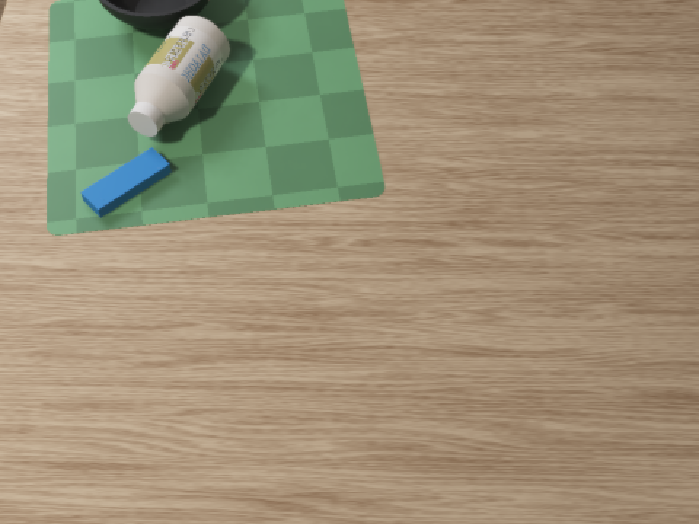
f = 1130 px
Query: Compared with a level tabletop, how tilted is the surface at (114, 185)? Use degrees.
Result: approximately 0°
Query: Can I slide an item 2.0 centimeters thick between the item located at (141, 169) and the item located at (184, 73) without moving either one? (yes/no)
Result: no
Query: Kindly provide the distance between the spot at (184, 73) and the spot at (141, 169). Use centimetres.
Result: approximately 9.5 centimeters
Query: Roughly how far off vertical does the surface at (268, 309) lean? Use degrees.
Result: approximately 90°
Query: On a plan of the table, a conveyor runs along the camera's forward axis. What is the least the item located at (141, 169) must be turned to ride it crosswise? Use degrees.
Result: approximately 42°
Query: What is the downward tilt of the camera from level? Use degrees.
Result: approximately 54°
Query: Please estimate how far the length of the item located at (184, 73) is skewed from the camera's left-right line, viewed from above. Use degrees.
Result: approximately 67°
